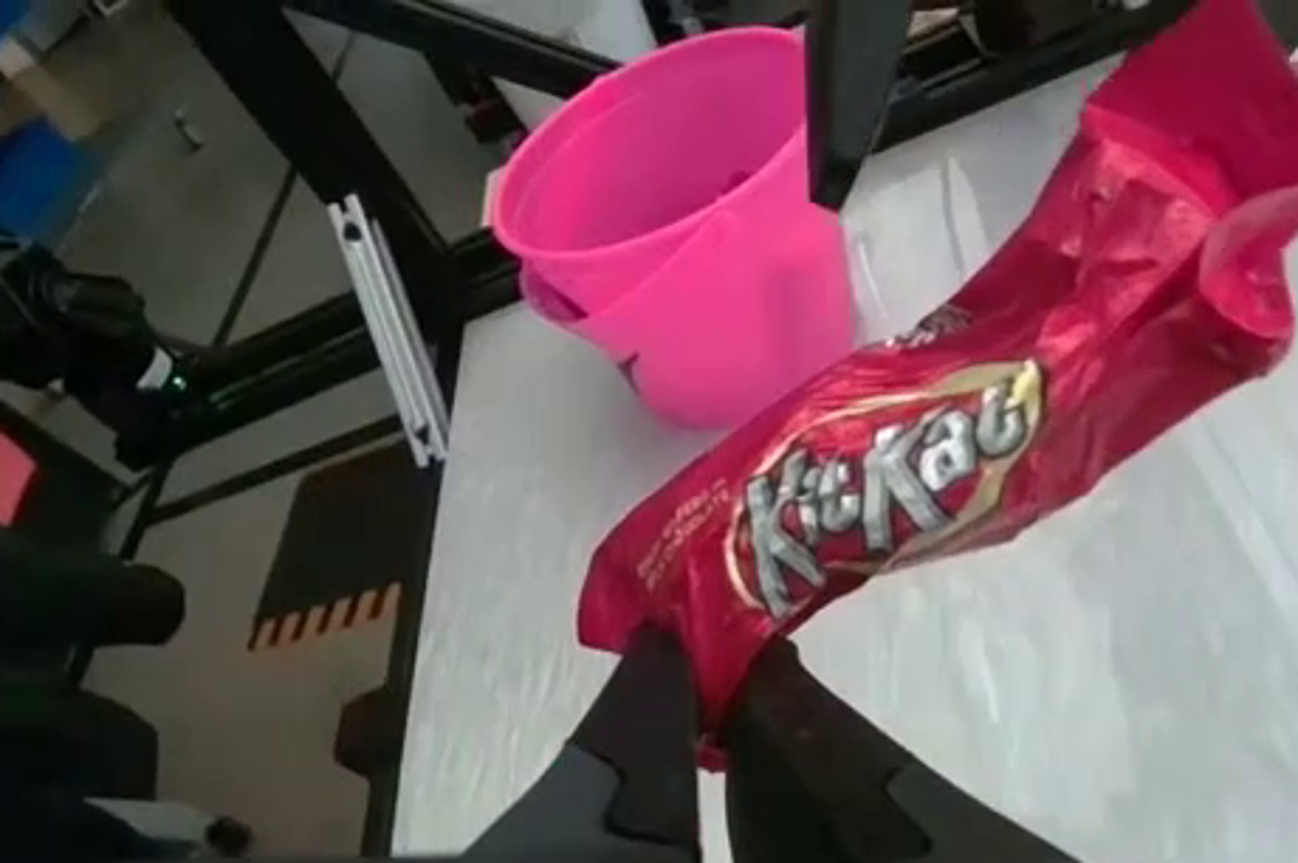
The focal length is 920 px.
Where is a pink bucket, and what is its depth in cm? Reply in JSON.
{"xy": [737, 325], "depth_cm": 36.1}
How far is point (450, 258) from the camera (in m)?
0.545
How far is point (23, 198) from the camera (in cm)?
337.0
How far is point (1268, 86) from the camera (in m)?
0.088
